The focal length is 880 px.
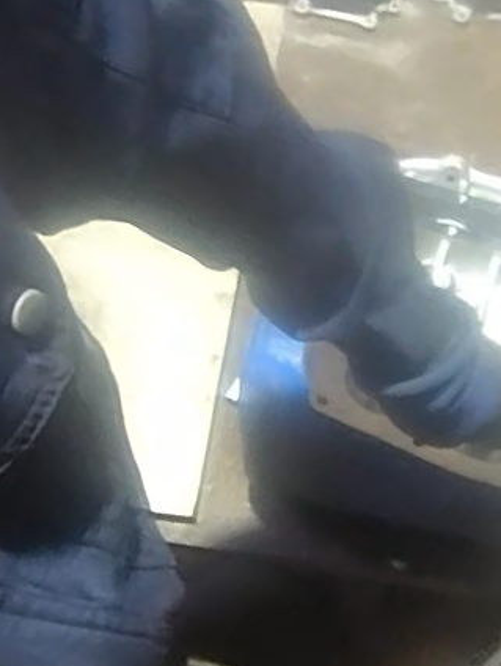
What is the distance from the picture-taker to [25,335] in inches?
10.21

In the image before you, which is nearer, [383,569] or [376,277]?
[376,277]

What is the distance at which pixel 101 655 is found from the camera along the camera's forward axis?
0.927ft

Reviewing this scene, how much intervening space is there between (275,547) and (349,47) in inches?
30.70

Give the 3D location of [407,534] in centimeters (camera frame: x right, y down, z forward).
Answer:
(16.9, 21.7, 91.8)

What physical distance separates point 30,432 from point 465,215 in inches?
16.74

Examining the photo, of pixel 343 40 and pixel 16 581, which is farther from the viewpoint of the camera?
pixel 343 40

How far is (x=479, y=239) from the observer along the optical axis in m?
0.59

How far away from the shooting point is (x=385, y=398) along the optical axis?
0.52m

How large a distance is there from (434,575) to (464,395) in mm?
473

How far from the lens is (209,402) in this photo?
1.03m

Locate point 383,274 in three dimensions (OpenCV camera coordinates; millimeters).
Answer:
(73, -31, 472)

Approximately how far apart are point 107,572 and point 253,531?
67.0 cm

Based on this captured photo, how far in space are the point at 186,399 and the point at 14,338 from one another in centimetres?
77.1

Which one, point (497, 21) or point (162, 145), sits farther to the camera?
point (497, 21)

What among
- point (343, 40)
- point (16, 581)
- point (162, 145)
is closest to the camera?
point (16, 581)

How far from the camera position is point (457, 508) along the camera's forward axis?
0.89m

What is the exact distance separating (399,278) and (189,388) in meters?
0.57

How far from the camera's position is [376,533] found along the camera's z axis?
36.48 inches

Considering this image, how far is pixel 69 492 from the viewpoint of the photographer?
0.30 meters

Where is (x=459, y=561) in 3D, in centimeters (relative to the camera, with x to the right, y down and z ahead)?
(22.3, 24.5, 90.8)

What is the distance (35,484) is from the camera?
29.3 cm

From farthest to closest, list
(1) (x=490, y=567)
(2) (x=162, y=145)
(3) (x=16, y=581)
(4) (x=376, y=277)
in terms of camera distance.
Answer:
1. (1) (x=490, y=567)
2. (4) (x=376, y=277)
3. (2) (x=162, y=145)
4. (3) (x=16, y=581)
